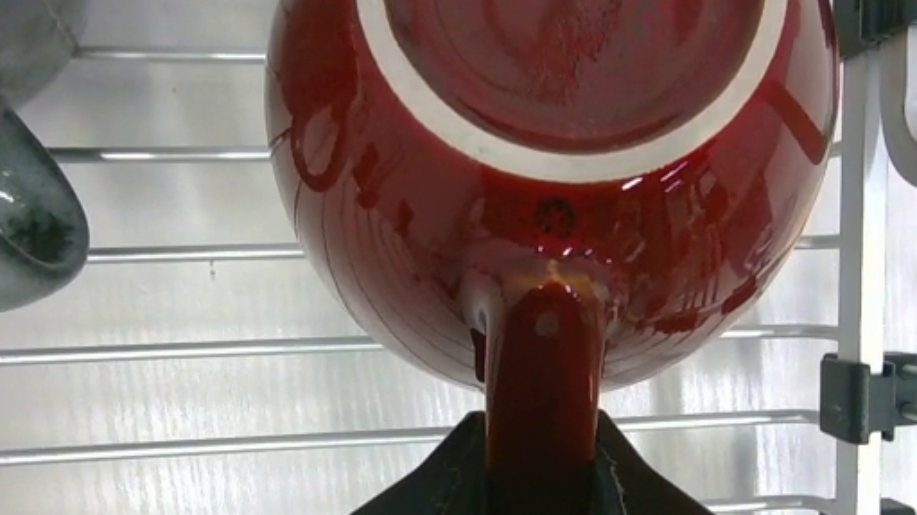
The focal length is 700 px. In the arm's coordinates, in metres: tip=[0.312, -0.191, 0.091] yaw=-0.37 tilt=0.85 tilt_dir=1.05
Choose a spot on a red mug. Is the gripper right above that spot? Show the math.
Red mug: pixel (551, 119)
Spot straight below the gripper: (535, 426)
Gap right in the picture ≈ -0.007 m (measured parallel to the ground, though from here the point appears right of the landing spot)
Gap up in the picture ≈ 0.050 m
Picture right, in the arm's axes = (cos(yaw), sin(yaw)) = (cos(-0.37), sin(-0.37)) = (0.932, -0.362)
Picture up, in the arm's axes = (-sin(yaw), cos(yaw)) = (0.362, 0.932)
Move = gap right · picture right + gap up · picture up = -0.007 · (0.932, -0.362) + 0.050 · (0.362, 0.932) = (0.012, 0.049) m
New position = tip + move = (0.312, -0.191) + (0.012, 0.049) = (0.324, -0.142) m
Distance to move = √(0.012² + 0.049²) = 0.050 m
Lined up (within 0.02 m)? 0.050 ≥ 0.02, so no
